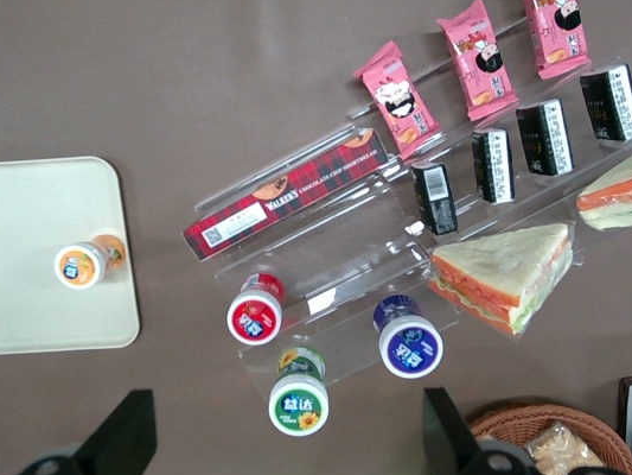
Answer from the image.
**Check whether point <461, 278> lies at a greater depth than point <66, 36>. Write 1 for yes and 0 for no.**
0

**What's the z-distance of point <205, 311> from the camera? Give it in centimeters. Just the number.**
64.2

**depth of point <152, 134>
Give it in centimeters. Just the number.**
59.4

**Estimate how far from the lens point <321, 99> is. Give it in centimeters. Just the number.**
58.2

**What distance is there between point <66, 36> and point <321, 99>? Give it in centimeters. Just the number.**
33.0

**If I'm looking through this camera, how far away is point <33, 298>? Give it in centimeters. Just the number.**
64.0

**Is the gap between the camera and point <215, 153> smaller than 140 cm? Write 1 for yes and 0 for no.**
1

